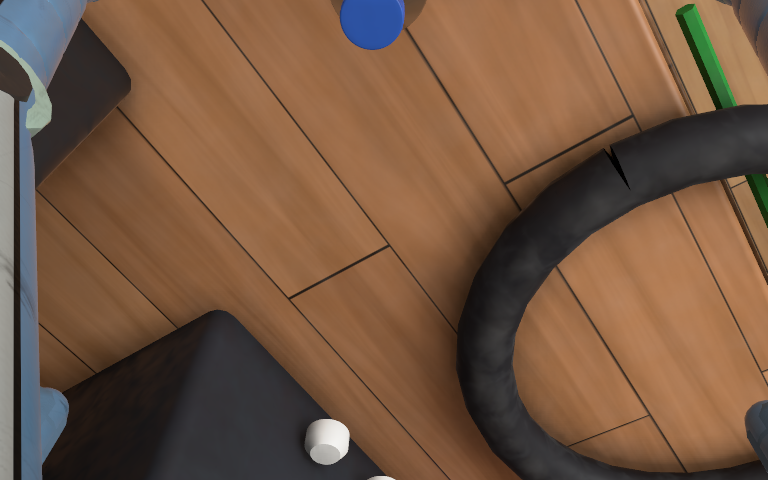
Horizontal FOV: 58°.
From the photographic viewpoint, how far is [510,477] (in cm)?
81.8

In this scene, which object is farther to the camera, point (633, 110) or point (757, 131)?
point (633, 110)

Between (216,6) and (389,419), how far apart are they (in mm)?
467

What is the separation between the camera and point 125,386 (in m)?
0.68

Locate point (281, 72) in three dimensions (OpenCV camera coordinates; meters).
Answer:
(-0.083, -0.136, 0.566)

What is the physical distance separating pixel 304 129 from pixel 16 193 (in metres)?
0.54

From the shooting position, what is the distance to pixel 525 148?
594 millimetres

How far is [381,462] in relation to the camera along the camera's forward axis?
0.81m

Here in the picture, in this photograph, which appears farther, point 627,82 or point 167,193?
point 167,193

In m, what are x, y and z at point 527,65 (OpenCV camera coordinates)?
(0.114, -0.139, 0.555)

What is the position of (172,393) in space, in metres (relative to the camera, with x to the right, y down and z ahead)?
(-0.185, 0.134, 0.609)

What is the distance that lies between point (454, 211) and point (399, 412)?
0.855ft

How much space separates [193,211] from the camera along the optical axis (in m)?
0.64

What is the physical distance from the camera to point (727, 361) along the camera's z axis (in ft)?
2.33

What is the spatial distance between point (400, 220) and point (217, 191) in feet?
0.55

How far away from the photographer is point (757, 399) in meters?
0.74

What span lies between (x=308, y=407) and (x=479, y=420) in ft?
0.60

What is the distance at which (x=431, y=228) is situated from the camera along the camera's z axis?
0.64 m

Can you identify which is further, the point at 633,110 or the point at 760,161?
the point at 633,110

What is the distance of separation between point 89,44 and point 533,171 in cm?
37.6

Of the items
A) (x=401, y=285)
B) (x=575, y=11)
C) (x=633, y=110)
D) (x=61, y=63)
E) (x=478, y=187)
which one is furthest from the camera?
(x=401, y=285)

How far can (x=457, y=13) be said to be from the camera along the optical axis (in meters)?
0.54

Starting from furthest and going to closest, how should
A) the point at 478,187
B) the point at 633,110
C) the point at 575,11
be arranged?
the point at 478,187
the point at 633,110
the point at 575,11
